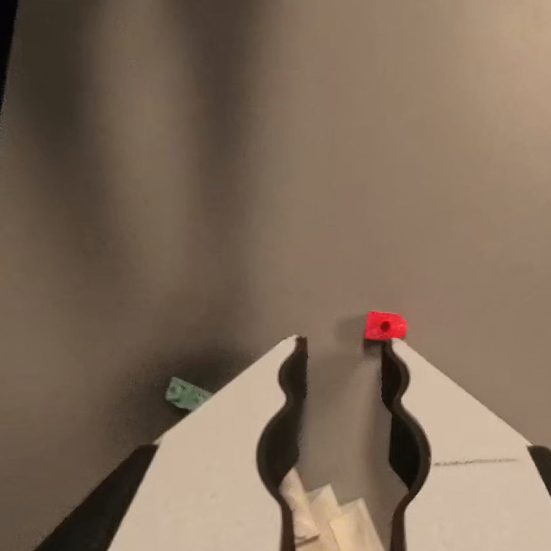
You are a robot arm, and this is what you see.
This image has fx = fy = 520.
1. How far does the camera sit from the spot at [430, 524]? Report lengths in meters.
0.070 m
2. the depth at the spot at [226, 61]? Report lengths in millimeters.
188 mm
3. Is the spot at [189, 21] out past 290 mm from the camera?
no
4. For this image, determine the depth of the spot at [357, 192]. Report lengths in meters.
0.169 m
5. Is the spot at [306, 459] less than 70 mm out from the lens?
no
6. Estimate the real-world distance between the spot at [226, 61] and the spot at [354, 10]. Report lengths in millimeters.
42 mm
